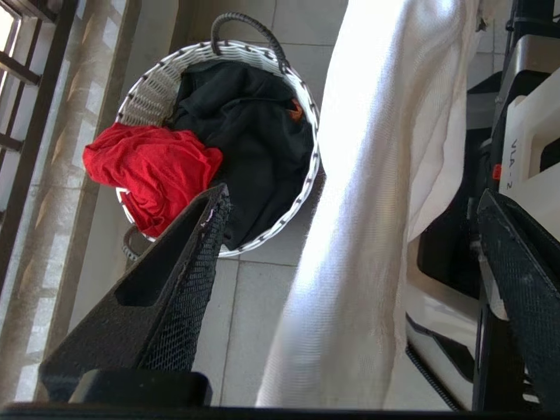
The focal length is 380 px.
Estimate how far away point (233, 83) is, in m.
0.68
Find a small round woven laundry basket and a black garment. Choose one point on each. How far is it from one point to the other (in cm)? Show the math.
Small round woven laundry basket: pixel (145, 109), depth ≈ 72.0 cm
Black garment: pixel (233, 104), depth ≈ 68.2 cm
Difference in the image plane ≈ 17.7 cm
Depth difference = 72.0 − 68.2 = 3.8 cm
Distance = √(difference in the image plane² + depth difference²) = √(17.7² + 3.8²) = 18.1 cm
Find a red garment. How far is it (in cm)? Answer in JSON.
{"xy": [150, 159], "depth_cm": 61.9}
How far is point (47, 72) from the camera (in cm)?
72.8
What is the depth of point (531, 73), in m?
0.48
